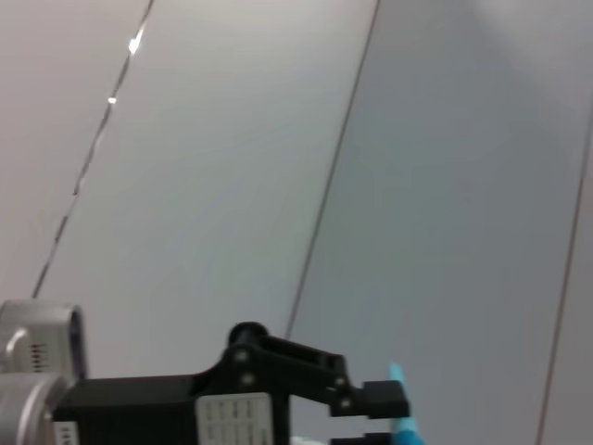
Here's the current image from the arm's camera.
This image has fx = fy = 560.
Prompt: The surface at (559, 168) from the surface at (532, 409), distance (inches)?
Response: 10.0

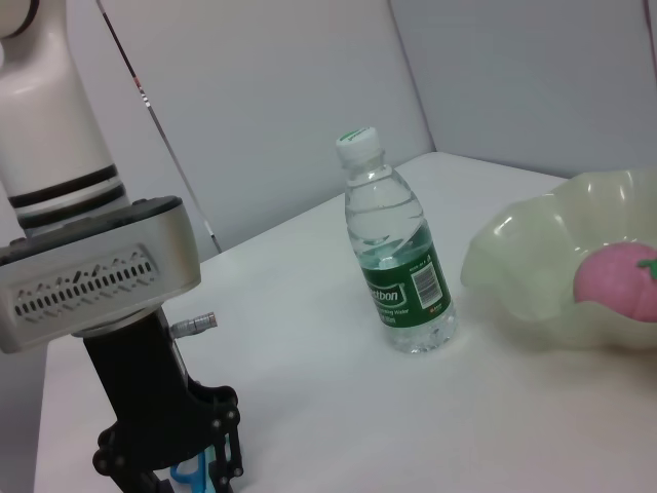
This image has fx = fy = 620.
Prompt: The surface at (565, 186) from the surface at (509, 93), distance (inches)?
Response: 8.5

